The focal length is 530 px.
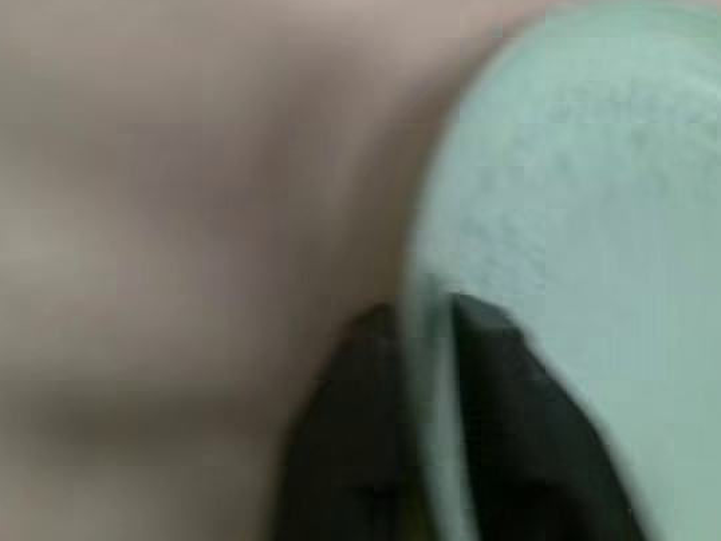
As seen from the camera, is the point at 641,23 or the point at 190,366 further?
the point at 641,23

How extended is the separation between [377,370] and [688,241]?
0.11m

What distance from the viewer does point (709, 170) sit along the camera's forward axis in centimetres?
15.1

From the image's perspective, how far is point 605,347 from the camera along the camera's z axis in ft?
0.40

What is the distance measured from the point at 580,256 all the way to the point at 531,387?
6.6 centimetres

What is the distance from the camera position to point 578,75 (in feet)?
0.44

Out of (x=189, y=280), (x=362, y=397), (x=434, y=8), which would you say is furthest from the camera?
(x=434, y=8)

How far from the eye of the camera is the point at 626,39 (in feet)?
0.45

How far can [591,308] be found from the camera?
12.4 cm

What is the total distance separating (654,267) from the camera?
0.443 ft

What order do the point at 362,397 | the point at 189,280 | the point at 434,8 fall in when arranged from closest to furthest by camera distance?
the point at 362,397 < the point at 189,280 < the point at 434,8

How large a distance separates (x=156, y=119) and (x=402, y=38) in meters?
0.06

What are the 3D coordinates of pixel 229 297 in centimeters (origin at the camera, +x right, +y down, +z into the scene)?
(-2.4, 0.5, 9.8)

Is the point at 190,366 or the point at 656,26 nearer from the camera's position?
the point at 190,366

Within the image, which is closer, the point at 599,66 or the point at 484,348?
the point at 484,348

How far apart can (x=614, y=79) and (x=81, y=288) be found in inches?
5.38

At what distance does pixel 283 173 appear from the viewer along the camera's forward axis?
4.24 inches

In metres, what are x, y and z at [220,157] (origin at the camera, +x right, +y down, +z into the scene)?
(-0.028, -0.022, 0.105)

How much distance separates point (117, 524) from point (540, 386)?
0.07m

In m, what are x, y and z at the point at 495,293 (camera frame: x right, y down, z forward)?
(0.028, 0.005, 0.112)

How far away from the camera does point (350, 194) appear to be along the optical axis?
0.11 m

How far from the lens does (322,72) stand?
11.7 centimetres
